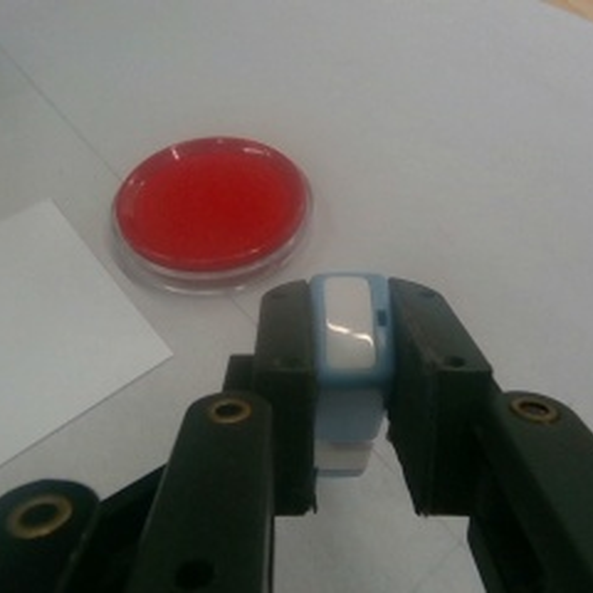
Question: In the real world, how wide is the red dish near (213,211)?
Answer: 76 mm

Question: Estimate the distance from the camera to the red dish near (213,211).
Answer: 212 mm

